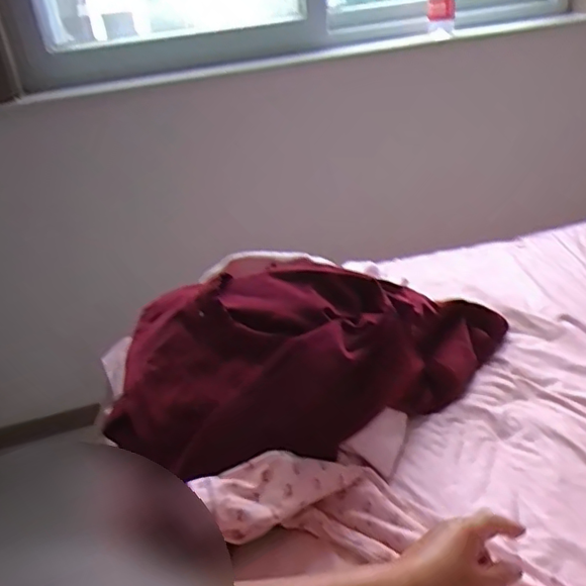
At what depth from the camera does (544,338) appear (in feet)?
3.049

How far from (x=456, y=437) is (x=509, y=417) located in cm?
8.0

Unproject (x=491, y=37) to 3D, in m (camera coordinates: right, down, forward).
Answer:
(0.554, -0.712, 1.660)

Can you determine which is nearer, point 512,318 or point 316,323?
point 316,323

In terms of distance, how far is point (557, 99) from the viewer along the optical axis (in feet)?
6.153

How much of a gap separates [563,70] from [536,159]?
1.095ft

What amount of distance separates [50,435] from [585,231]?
1411 millimetres

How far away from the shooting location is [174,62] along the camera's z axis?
136.3 cm

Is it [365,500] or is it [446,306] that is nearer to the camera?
[365,500]

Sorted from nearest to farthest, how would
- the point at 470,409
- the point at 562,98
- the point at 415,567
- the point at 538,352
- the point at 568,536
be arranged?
the point at 415,567 < the point at 568,536 < the point at 470,409 < the point at 538,352 < the point at 562,98

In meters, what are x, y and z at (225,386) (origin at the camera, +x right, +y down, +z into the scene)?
(-0.079, 0.110, 0.701)

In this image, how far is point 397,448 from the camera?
74.0 cm

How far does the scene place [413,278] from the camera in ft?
3.667

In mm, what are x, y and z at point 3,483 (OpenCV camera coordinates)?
(-739, 486, 1519)

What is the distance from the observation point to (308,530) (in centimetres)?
67.3

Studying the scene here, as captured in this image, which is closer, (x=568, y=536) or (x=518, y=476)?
(x=568, y=536)

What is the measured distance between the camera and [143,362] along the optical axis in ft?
2.594

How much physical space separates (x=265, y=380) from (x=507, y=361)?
16.25 inches

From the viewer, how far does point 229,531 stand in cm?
62.2

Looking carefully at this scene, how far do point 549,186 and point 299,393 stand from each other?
5.701 ft

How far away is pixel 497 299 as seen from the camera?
3.426 ft

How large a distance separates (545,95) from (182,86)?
1142mm

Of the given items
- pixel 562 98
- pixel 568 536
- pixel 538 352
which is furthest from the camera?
pixel 562 98
